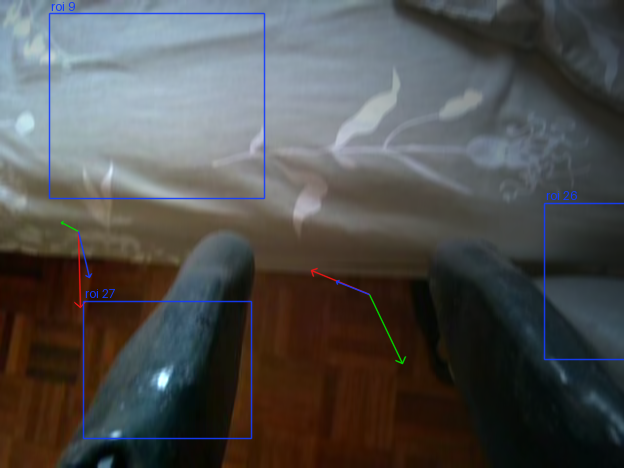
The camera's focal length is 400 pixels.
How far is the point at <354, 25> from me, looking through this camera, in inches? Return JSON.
{"answer_in": 11.8}
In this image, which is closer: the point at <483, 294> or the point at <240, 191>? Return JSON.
{"answer": "point at <483, 294>"}
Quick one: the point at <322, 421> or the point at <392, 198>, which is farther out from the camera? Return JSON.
{"answer": "point at <322, 421>"}
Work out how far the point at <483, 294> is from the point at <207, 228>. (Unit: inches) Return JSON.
{"answer_in": 12.0}
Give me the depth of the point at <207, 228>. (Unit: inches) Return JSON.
{"answer_in": 13.8}
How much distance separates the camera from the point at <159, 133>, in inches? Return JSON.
{"answer_in": 12.7}
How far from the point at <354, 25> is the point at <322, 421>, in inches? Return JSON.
{"answer_in": 25.7}
